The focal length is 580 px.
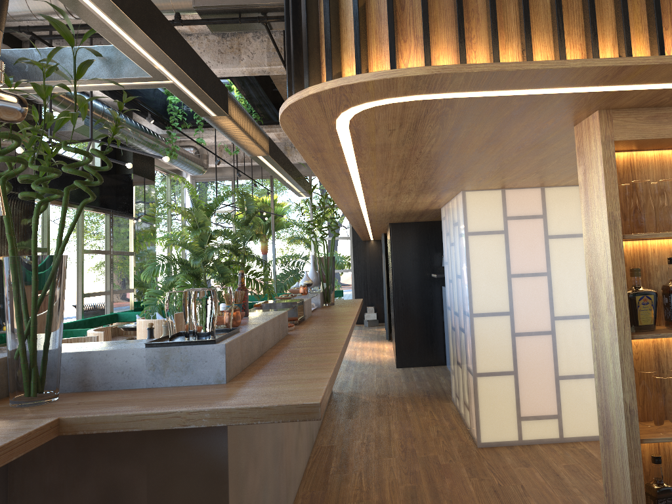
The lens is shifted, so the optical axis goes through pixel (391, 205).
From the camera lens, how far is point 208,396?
2.02 metres

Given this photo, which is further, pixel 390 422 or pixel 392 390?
pixel 392 390

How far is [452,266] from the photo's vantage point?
18.3 ft

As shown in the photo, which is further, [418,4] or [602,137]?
[602,137]

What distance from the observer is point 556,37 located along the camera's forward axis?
1779 millimetres

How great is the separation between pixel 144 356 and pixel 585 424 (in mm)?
3604

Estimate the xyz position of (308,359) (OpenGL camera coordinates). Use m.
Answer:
(-0.39, -0.72, -2.72)

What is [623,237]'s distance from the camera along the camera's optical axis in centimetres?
224

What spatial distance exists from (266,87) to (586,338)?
602cm

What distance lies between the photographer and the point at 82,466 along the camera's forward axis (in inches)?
86.6

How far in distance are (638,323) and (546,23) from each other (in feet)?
3.99

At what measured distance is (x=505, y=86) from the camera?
6.16 ft

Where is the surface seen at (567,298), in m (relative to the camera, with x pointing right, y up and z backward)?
(1.42, -0.75, -4.68)

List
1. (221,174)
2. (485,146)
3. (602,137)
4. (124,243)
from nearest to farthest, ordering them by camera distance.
1. (602,137)
2. (485,146)
3. (124,243)
4. (221,174)

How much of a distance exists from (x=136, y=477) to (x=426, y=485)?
219 cm

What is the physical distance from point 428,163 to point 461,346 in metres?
2.49

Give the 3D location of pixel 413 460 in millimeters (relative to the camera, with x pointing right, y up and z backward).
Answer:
(164, -1902, -4345)

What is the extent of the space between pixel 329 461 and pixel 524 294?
6.48 feet

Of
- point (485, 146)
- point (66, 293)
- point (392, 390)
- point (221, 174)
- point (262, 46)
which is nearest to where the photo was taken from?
point (485, 146)

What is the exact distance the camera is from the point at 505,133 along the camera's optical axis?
261 centimetres

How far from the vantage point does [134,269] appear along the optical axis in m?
10.2

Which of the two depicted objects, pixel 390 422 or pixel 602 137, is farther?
pixel 390 422

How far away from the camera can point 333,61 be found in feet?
6.10
